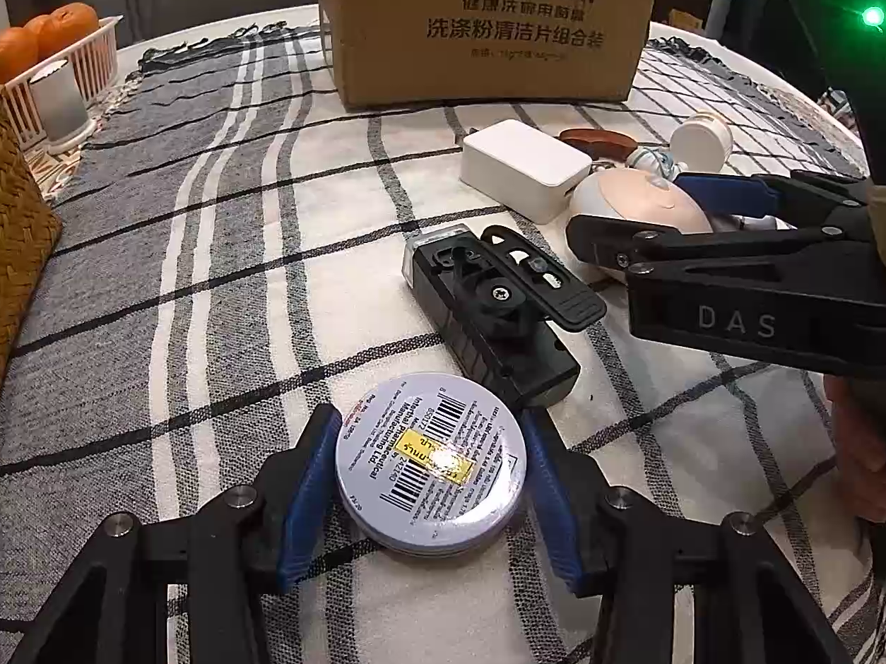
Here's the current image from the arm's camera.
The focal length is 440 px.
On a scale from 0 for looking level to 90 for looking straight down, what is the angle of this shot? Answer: roughly 53 deg
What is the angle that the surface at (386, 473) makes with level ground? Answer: roughly 1 deg
